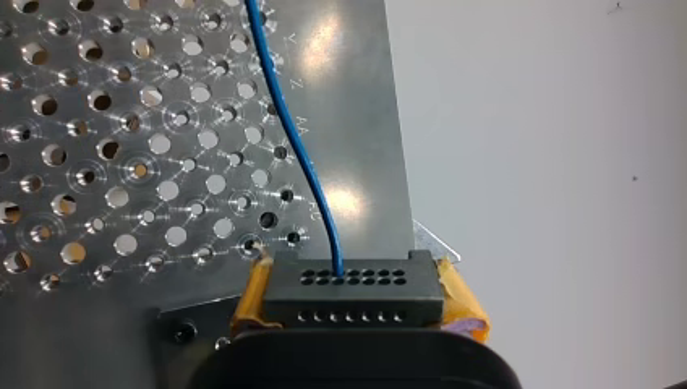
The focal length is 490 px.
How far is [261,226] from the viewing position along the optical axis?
0.733ft

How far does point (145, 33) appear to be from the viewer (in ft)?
0.673

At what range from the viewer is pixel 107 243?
8.01 inches

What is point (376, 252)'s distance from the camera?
24.1 cm

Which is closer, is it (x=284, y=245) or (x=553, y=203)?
(x=284, y=245)

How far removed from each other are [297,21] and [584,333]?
26.2cm

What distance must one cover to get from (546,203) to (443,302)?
0.217 meters

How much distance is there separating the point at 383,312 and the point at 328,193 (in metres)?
0.128

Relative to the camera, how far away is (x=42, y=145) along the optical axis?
0.195 meters

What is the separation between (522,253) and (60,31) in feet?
0.857

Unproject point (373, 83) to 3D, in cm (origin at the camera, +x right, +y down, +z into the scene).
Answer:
(1.4, -6.1, 23.7)

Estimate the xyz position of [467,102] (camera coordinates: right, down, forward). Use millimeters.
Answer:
(68, -59, 274)

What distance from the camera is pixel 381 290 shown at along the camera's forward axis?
110 mm

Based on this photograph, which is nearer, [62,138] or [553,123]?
[62,138]

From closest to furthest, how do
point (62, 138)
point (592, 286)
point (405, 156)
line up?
point (62, 138) < point (405, 156) < point (592, 286)

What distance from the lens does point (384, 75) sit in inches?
9.42

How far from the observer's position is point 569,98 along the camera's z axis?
29.5cm

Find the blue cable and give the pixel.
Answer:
(300, 146)
